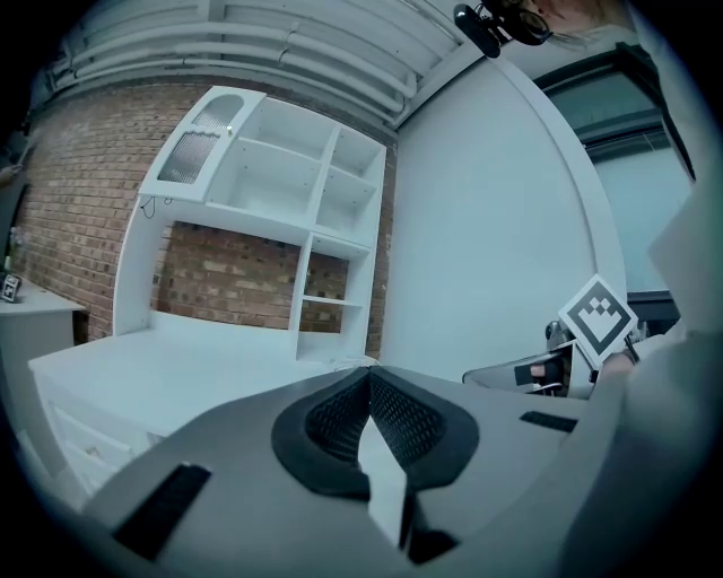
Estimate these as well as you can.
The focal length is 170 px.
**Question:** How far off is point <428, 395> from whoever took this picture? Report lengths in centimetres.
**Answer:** 6.8 cm, roughly.

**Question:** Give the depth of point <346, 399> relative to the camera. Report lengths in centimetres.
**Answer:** Approximately 8.0 cm.

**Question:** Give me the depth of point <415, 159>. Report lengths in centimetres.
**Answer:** I'd say 104.5 cm.

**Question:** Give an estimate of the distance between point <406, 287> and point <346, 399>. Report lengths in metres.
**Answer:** They're about 0.945 m apart.

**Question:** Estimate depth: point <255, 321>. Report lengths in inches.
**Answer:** Around 29.3 in.

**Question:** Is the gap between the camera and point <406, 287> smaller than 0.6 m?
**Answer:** no

